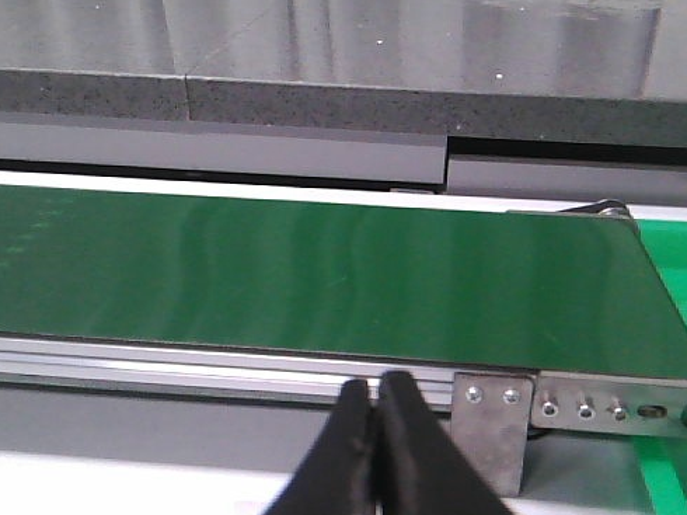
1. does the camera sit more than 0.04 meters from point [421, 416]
Yes.
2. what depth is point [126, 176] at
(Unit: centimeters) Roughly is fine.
That's 62 centimeters.
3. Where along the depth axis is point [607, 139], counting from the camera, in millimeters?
Roughly 528 millimeters from the viewpoint.
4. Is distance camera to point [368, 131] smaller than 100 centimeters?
Yes.
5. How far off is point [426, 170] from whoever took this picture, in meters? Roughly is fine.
Roughly 0.58 meters.
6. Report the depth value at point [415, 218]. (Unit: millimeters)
Close to 405 millimeters.
